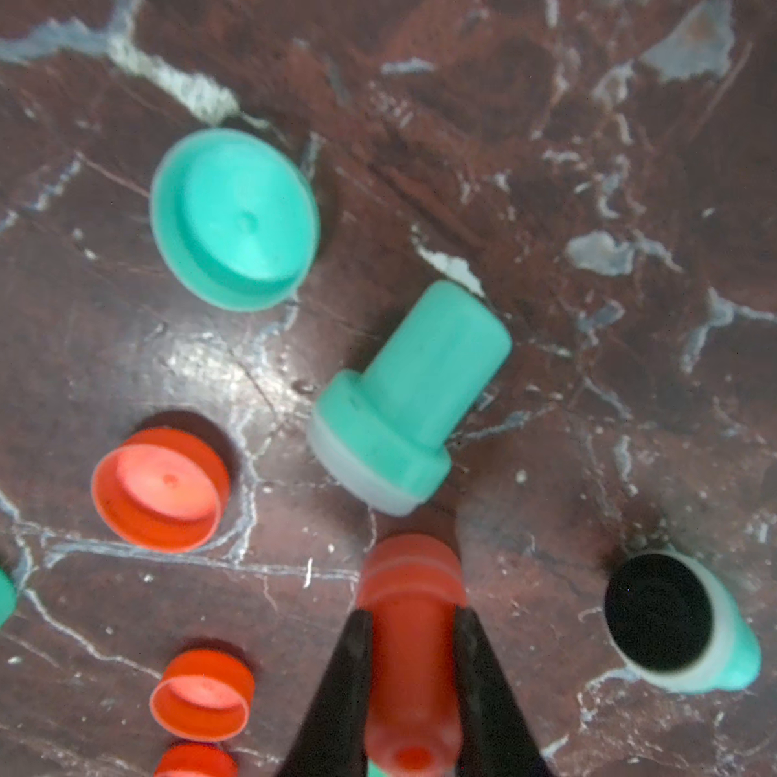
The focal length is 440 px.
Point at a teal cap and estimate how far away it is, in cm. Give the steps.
Pixel: (236, 217)
Edges: (195, 294), (270, 145)
Apparent span = √((270 - 195)² + (294 - 145)²) = 167 px
True span ≈ 2.7 cm
Depth = focal length × true span / apparent span = 440 × 2.7 / 167 = 7.1 cm
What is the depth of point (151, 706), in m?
0.122
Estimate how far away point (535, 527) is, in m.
0.106
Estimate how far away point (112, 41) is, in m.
0.069
